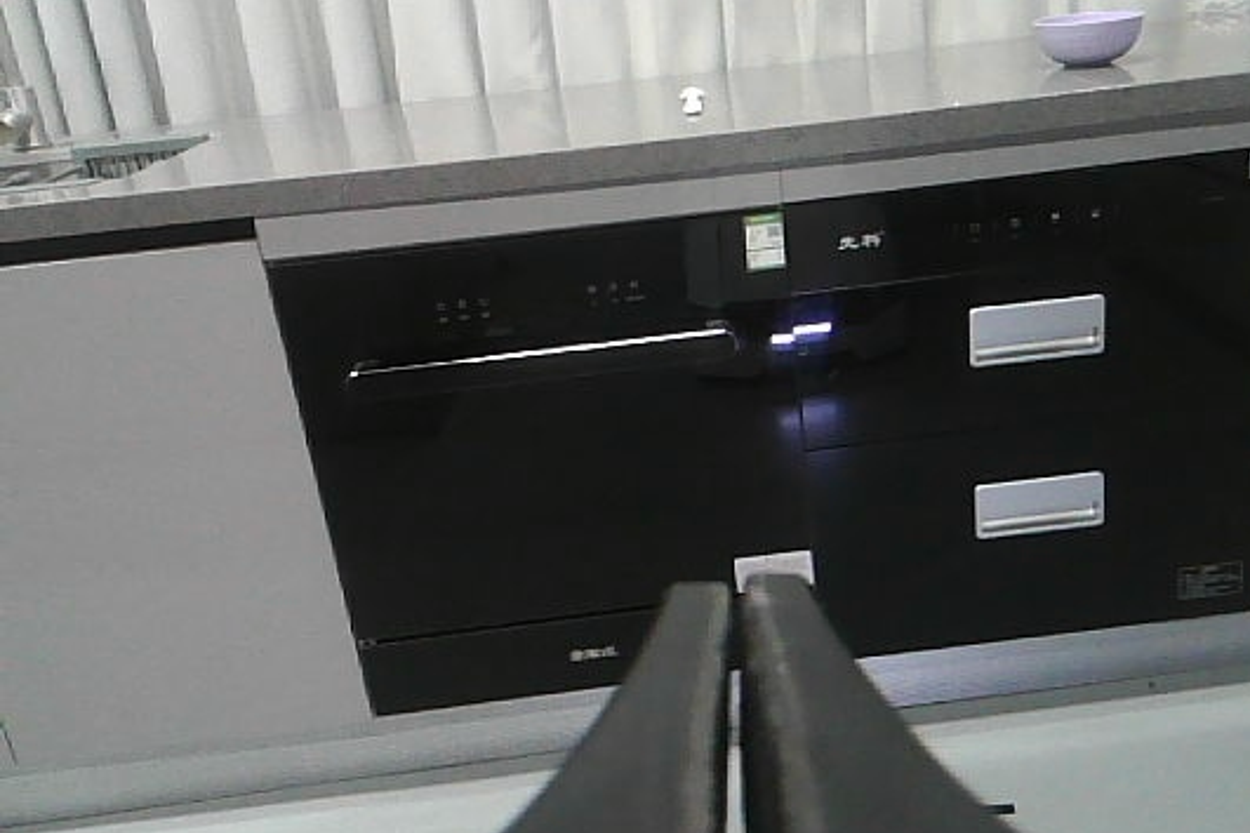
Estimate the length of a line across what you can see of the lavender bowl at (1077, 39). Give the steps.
True size ≈ 11.5 cm
Edges: (1039, 41), (1138, 36)
Size in the image = sqrt((1138 - 1039)^2 + (41 - 36)^2) = 99 px
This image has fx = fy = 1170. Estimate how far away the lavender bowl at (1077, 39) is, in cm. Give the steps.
Distance = focal length * true size / size in the image = 1170 * 11.5 / 99 = 135.9 cm
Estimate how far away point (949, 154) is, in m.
1.32
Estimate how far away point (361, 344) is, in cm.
134.0
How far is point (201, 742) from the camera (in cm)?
150.3
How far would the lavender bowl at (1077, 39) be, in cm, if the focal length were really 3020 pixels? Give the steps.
Distance = focal length * true size / size in the image = 3020 * 11.5 / 99 = 350.8 cm
